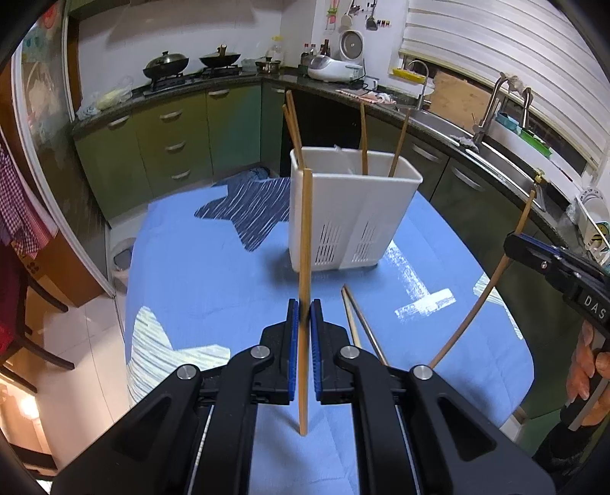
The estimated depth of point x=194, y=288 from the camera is 29.3 cm.
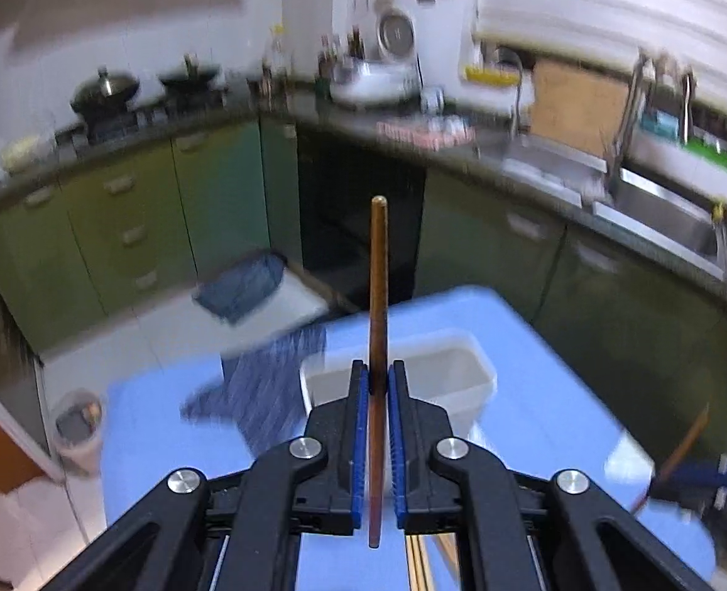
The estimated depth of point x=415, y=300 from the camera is 125.0 cm.
